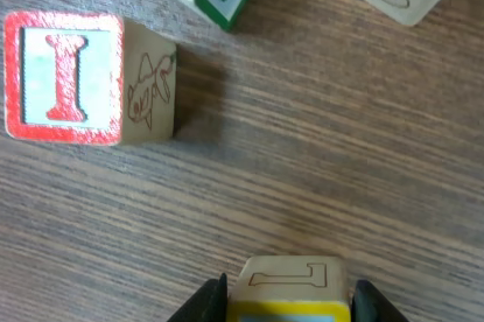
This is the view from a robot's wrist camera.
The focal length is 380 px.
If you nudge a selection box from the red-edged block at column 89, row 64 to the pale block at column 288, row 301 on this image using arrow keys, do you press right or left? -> right
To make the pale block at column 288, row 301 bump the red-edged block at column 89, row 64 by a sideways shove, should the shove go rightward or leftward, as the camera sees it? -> leftward
